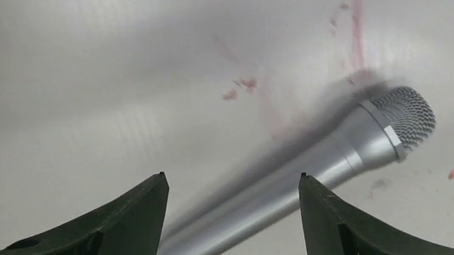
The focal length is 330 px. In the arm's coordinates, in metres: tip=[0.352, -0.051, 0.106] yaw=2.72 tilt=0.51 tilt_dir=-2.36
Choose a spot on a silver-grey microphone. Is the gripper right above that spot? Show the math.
Silver-grey microphone: at (387, 125)
Going straight down, the gripper lands at: (212, 118)
Error right in the image ≈ 0.111 m
Error up in the image ≈ 0.000 m
Image right, in the arm's axes = (cos(yaw), sin(yaw)) = (cos(2.72), sin(2.72)) = (-0.912, 0.409)
Image up, in the arm's axes = (-sin(yaw), cos(yaw)) = (-0.409, -0.912)
Move = error right × image right + error up × image up = 0.111 × (-0.912, 0.409) + 0.000 × (-0.409, -0.912) = (-0.101, 0.045) m
Goal = tip + move = (0.352, -0.051) + (-0.101, 0.045) = (0.251, -0.006) m
Length of the move = √((-0.101)² + 0.045²) = 0.111 m
Lined up (within 0.02 m)? 0.111 ≥ 0.02, so no
